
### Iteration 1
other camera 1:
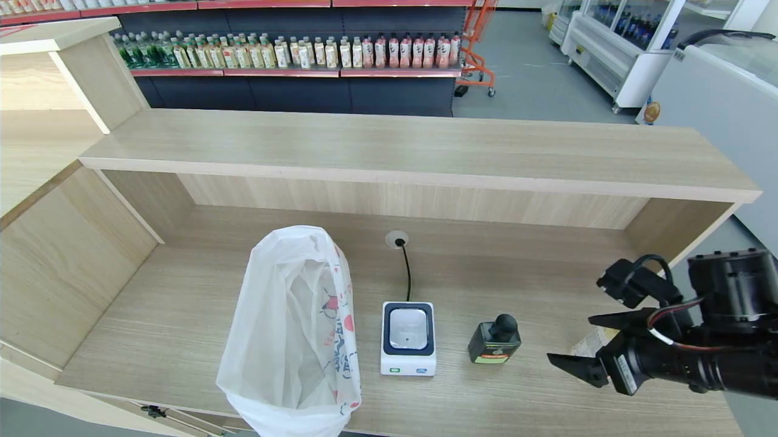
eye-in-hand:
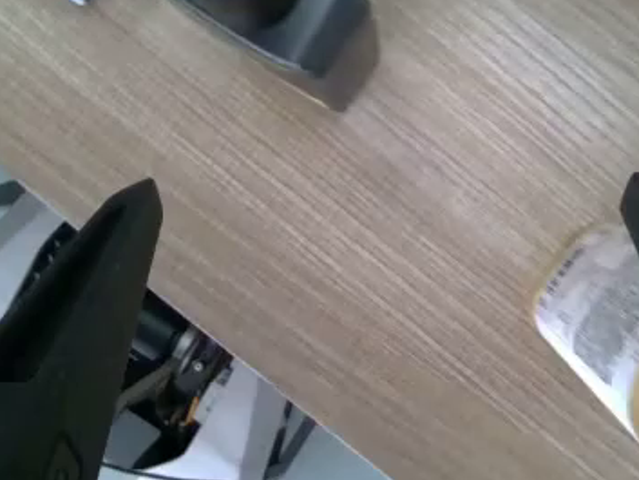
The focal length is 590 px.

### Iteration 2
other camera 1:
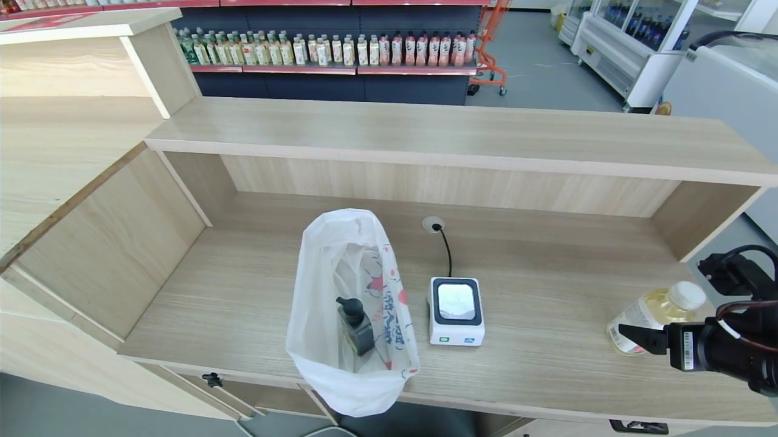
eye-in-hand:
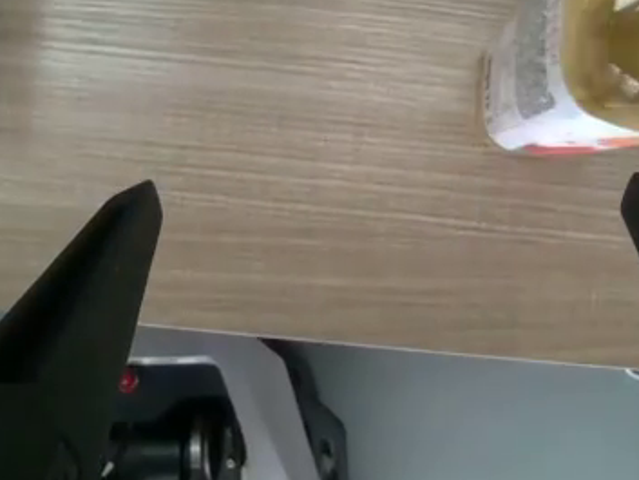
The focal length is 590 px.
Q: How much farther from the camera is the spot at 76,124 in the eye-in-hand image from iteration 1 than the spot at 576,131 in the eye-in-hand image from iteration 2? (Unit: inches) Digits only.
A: 3.8
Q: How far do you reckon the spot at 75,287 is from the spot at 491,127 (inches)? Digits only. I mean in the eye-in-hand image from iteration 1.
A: 8.4
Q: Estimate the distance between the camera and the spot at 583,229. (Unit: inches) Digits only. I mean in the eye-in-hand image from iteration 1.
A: 10.3
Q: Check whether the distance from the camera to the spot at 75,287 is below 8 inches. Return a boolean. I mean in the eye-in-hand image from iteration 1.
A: True
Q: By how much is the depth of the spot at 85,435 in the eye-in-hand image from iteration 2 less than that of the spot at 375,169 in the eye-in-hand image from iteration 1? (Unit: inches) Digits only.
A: 7.2
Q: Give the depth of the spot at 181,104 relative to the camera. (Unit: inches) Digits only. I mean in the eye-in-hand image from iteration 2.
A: 11.4
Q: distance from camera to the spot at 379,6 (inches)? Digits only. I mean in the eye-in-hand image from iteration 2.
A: 11.1
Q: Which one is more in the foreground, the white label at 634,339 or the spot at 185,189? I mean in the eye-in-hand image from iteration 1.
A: white label at 634,339
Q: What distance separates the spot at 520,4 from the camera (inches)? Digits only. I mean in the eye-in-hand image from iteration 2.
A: 11.0
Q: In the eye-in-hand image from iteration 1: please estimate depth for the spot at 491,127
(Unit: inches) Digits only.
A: 10.3
